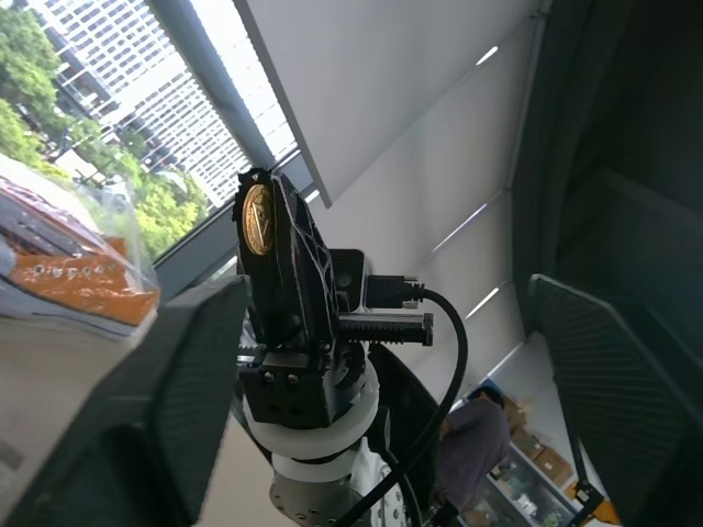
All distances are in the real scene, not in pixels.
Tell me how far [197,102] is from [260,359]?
1.476 metres

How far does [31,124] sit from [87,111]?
0.148 m

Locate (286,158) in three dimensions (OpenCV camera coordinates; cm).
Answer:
(-26.9, -41.9, 174.2)

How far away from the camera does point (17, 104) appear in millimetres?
1162

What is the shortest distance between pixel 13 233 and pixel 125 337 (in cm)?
21.7

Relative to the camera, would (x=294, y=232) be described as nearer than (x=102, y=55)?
Yes

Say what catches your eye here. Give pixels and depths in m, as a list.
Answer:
- coin [257, 217]: 0.155 m

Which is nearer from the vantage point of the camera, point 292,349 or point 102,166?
point 292,349

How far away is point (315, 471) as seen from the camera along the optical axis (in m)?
0.221

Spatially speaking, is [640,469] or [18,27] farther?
[18,27]

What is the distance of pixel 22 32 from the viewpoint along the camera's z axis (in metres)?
1.078

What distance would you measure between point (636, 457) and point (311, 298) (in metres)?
0.129

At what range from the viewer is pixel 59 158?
4.258ft

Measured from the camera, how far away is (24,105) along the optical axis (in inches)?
46.17

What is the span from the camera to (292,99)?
4.117 feet

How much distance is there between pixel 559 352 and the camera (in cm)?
9.3

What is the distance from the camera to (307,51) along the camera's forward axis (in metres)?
1.174

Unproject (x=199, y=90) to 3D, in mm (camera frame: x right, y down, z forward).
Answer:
(-510, -572, 1430)
